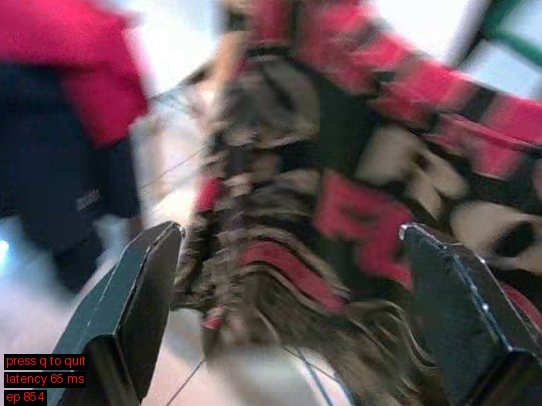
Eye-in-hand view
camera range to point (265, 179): 36 cm
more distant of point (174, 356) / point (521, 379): point (174, 356)
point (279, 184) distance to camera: 36 cm
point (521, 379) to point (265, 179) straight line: 30 cm
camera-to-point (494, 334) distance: 7 cm
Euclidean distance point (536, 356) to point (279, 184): 30 cm
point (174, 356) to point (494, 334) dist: 88 cm
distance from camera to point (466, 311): 8 cm
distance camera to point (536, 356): 7 cm
